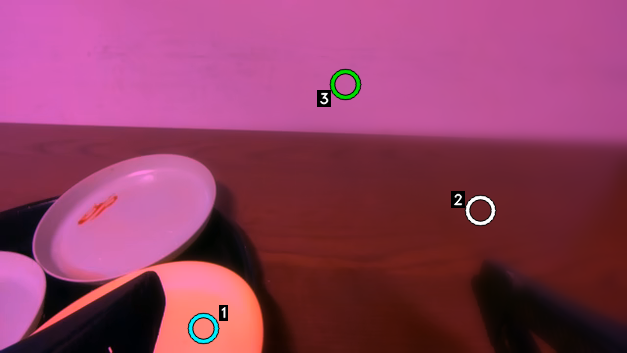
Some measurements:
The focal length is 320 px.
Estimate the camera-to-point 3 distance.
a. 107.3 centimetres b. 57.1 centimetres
b
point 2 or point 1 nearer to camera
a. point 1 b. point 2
a
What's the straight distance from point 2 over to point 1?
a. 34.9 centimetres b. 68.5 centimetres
a
